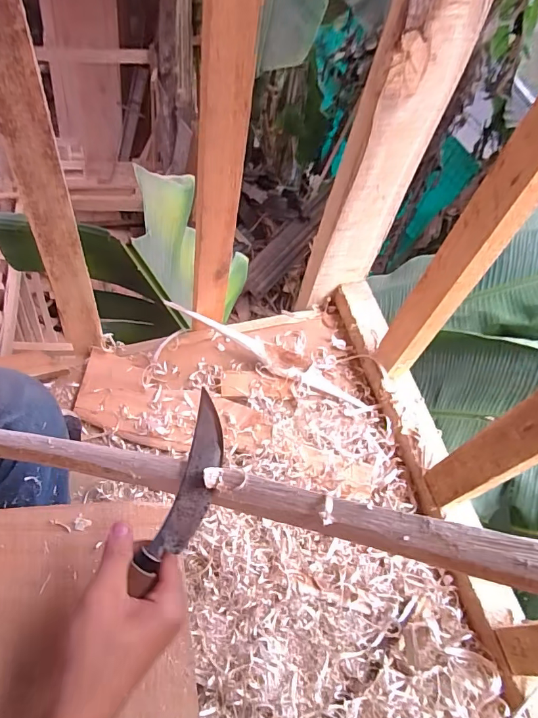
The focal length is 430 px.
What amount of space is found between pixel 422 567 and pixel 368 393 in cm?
26.7

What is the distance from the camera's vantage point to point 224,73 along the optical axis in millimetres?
495

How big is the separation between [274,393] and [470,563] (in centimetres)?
46.9

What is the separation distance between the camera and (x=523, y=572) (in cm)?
21.3

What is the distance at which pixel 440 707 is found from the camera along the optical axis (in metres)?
0.44

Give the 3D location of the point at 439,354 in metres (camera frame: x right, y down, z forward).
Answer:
(0.470, 0.025, 1.401)

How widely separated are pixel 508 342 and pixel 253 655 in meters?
1.11

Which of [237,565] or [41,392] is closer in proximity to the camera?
[41,392]

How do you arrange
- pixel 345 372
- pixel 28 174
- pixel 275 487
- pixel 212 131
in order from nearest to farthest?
pixel 275 487, pixel 28 174, pixel 212 131, pixel 345 372

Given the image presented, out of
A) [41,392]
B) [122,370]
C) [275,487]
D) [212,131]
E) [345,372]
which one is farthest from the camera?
[345,372]

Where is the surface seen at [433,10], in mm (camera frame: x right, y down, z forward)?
(139, -305, 548)

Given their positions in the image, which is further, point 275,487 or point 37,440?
point 37,440

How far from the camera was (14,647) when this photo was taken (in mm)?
261

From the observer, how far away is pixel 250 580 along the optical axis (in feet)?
1.59

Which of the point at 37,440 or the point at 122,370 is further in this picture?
the point at 122,370

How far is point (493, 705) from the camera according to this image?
45.4cm

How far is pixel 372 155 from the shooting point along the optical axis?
64.4cm

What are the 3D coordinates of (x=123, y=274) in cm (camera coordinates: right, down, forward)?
(-31.3, -16.1, 93.3)

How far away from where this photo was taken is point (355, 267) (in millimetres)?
781

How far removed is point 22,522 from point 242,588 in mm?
286

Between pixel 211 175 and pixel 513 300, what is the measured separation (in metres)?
1.14

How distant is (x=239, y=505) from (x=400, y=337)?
44.0 centimetres

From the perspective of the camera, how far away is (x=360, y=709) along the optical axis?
43.5 centimetres
